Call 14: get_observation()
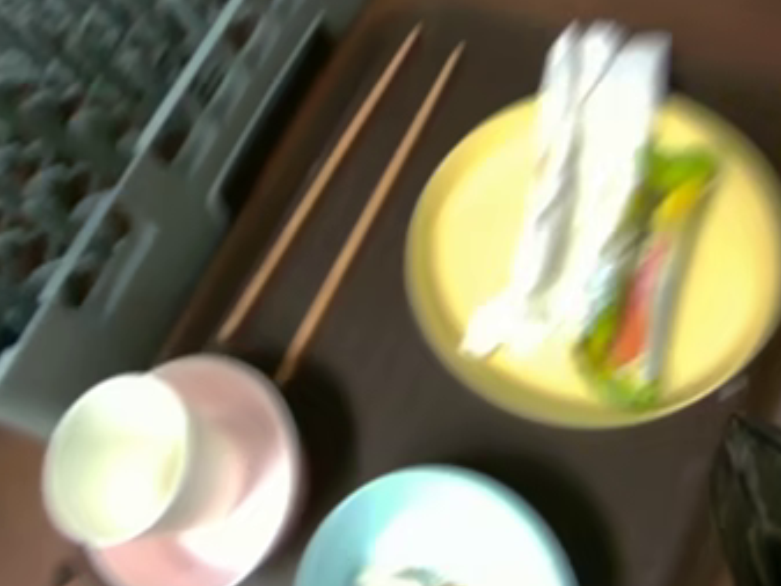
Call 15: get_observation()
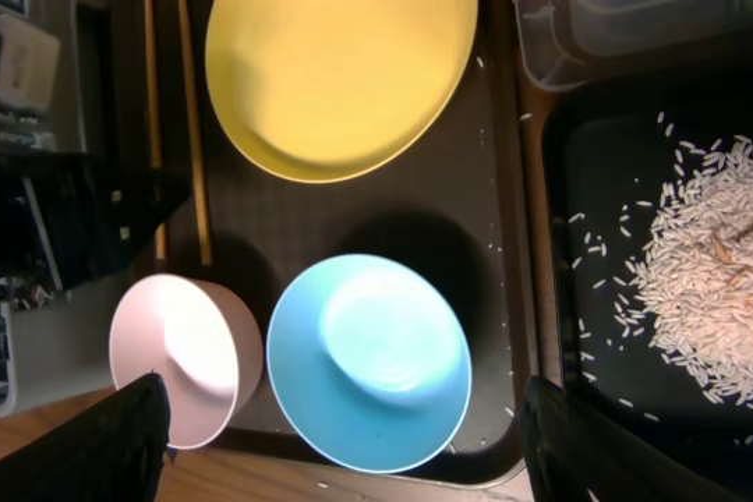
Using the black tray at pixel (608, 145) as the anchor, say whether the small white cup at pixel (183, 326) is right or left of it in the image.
left

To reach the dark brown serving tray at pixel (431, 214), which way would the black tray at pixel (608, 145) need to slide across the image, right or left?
left

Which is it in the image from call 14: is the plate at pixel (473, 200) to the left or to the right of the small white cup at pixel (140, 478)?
right

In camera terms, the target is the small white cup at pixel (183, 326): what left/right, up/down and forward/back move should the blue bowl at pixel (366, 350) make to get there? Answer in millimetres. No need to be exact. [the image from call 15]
137 mm left; 4 mm up; 64 mm forward

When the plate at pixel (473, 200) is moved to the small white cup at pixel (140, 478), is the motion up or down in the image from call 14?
down

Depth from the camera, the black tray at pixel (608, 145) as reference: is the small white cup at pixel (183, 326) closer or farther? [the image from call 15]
farther

